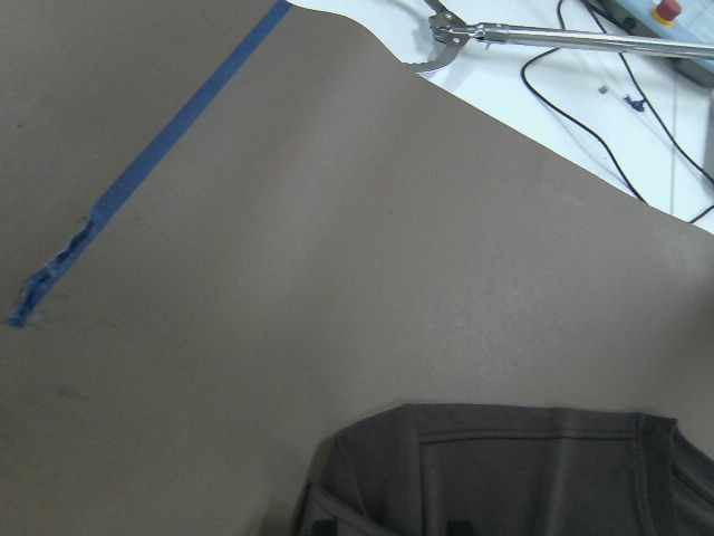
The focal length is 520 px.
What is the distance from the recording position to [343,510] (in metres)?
0.210

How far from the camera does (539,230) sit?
0.324 metres

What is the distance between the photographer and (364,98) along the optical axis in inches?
12.83

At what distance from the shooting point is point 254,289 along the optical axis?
245 mm

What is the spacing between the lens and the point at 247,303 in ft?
0.788

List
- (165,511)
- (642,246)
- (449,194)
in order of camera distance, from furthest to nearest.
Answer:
(642,246), (449,194), (165,511)

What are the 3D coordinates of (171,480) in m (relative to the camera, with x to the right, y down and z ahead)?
(-0.071, 0.080, 0.198)

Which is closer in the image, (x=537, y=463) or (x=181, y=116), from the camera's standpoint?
(x=537, y=463)

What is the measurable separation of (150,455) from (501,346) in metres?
0.176

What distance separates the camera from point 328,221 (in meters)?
0.276

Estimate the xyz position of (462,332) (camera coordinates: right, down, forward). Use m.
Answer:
(0.055, 0.032, 0.272)

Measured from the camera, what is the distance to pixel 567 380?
27.9 cm

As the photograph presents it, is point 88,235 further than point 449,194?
No

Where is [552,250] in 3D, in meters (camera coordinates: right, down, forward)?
(0.120, -0.012, 0.320)

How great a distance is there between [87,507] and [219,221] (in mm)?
132

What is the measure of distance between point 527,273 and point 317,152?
0.140 meters

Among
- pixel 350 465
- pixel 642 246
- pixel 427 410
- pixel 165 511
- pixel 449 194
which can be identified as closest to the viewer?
pixel 165 511

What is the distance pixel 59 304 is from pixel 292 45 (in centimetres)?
20.9

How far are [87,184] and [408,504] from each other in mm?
204

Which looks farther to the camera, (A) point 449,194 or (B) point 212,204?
(A) point 449,194

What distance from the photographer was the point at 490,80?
1.812 feet

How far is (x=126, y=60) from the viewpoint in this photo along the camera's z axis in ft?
0.919

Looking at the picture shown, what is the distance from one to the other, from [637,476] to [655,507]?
1.6cm
